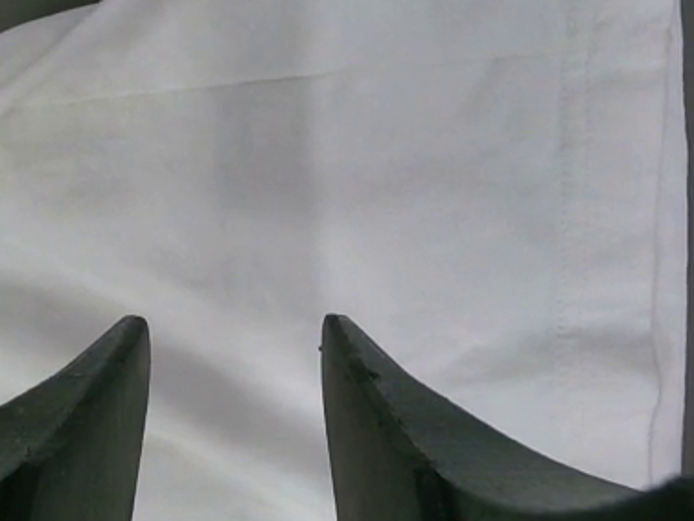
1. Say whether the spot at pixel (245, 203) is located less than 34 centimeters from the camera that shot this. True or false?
True
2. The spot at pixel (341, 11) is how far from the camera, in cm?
About 19.3 centimeters
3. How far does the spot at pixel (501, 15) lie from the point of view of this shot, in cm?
About 19.4 centimeters
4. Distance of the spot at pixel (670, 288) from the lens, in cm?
About 21.7 centimeters
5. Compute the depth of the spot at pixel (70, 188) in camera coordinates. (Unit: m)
About 0.205 meters
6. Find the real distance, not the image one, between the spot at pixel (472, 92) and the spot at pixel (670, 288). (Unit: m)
About 0.080 meters
